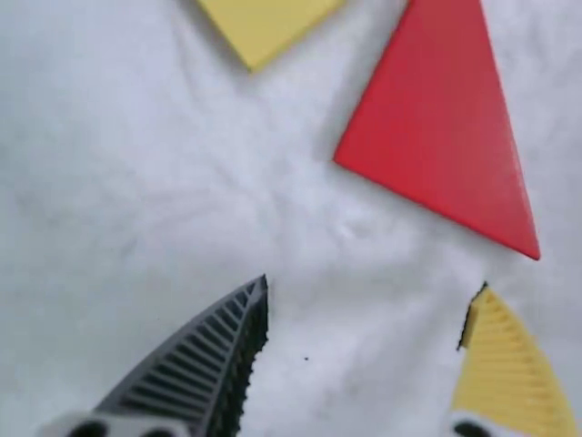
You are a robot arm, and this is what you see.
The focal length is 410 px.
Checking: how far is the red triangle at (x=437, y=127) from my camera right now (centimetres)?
11.6cm
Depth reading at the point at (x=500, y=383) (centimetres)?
8.9cm
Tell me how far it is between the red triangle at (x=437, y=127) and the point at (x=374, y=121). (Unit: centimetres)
1.8cm
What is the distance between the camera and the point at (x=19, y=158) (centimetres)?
13.2cm
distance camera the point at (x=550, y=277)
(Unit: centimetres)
13.2cm
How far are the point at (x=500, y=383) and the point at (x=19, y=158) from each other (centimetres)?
14.9cm
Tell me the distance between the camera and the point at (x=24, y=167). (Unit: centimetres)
13.2cm
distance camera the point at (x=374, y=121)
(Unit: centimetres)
11.6cm
